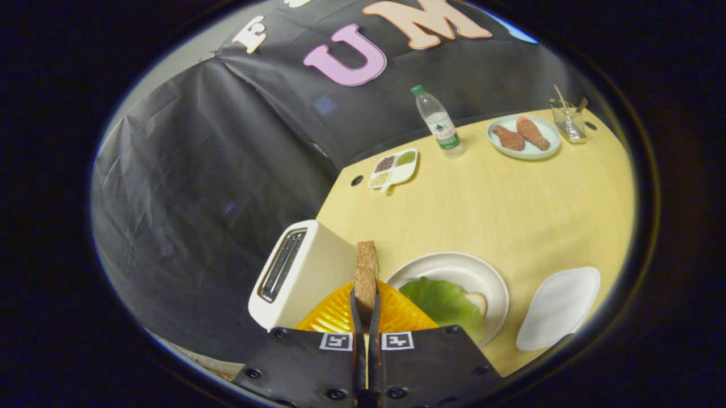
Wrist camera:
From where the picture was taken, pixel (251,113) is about 24.4 inches away.
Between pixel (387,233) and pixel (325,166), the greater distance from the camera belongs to pixel (325,166).
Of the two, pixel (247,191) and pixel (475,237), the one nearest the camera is pixel (475,237).
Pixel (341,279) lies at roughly 11.2 inches from the camera.
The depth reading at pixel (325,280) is 10.2 inches.
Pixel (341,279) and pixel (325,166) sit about 29.7 inches from each other.
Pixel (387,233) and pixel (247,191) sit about 25.3 inches from each other.
